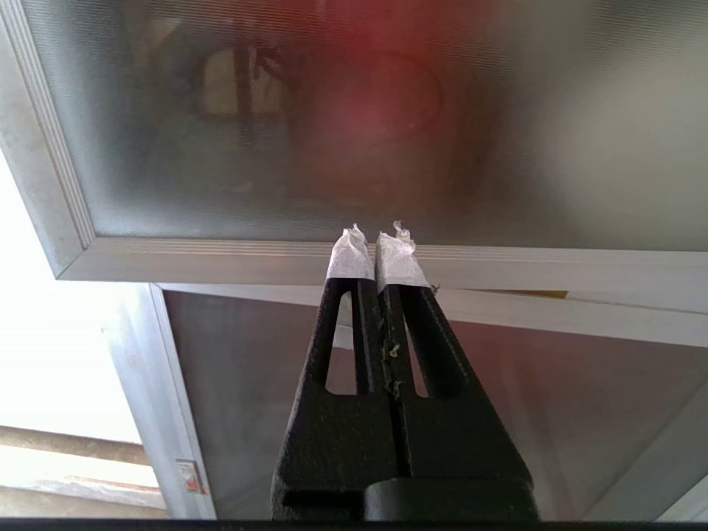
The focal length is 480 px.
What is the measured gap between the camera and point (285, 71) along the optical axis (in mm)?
279

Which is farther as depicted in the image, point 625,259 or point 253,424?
point 253,424

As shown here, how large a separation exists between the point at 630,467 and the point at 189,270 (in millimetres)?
496

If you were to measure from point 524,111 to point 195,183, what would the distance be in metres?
0.22

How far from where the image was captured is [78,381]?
854 mm

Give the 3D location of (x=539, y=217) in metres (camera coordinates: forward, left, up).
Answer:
(0.334, -0.127, 0.033)

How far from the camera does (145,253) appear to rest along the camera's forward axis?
36.3 centimetres

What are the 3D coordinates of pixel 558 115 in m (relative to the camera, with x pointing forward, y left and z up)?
(0.290, -0.122, 0.090)

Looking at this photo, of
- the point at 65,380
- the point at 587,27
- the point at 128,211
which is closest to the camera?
the point at 587,27

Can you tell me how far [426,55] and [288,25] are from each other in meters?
0.08

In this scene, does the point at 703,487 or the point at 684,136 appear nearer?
the point at 684,136

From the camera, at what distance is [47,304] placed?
73.0cm

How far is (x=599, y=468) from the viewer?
0.52 metres

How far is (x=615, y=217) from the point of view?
13.07 inches

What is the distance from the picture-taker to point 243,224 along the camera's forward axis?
0.35 metres

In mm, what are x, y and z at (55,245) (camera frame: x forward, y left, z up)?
(359, 234, 16)

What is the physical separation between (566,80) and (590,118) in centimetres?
3.1

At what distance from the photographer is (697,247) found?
1.117ft

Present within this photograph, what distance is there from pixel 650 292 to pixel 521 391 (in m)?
0.14

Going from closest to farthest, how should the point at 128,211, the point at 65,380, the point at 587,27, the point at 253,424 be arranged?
the point at 587,27 < the point at 128,211 < the point at 253,424 < the point at 65,380

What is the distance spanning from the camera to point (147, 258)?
36.6 cm

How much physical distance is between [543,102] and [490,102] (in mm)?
31

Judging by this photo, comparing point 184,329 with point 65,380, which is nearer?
point 184,329
